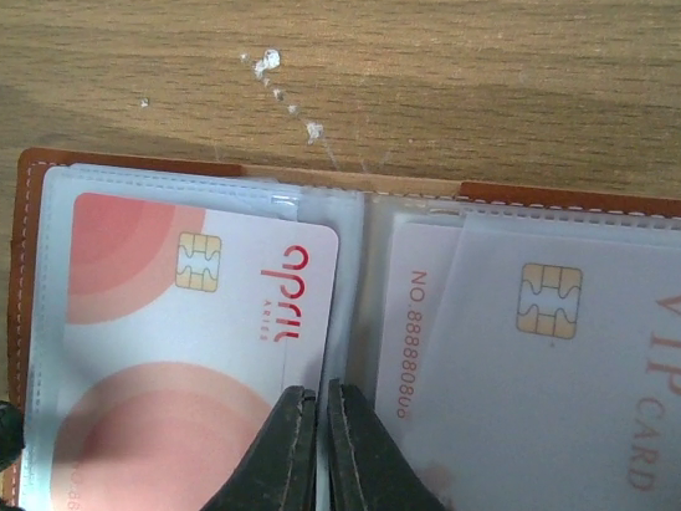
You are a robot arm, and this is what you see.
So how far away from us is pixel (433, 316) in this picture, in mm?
Around 86 mm

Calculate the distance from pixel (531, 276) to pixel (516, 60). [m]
Around 0.040 m

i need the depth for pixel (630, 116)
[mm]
Around 85 mm

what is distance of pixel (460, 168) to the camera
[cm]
Around 9.2 cm

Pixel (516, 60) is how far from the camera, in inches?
Around 3.5 in

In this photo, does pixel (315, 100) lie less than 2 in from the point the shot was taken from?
No

